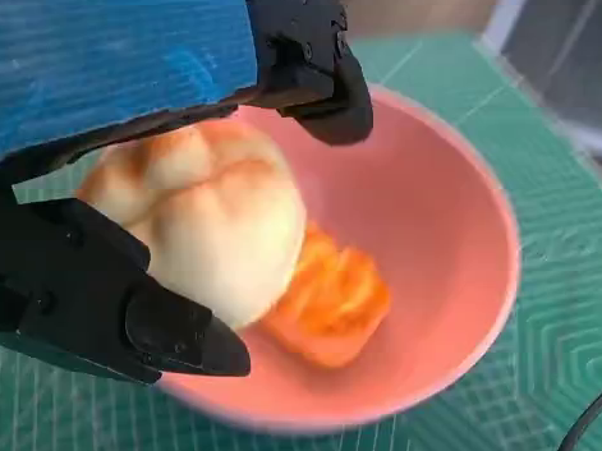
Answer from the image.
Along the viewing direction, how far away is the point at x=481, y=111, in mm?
465 mm.
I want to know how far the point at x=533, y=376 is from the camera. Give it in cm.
29.9 cm.
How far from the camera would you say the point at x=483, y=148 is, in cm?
43.1 cm.
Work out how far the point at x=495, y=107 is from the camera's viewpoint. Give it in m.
0.472 m.
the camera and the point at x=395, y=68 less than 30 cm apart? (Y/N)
N.
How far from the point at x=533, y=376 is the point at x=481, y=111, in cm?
25.5 cm.
